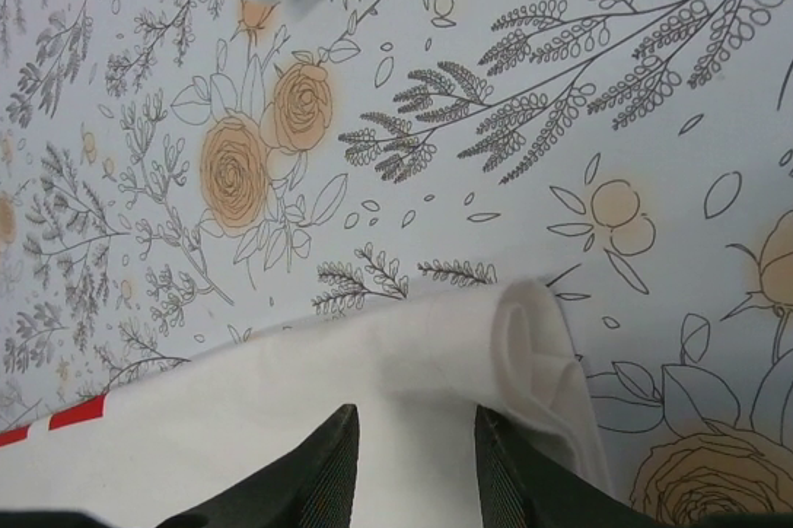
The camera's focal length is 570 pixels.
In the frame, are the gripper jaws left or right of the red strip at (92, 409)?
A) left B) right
B
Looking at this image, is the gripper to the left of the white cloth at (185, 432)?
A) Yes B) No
B
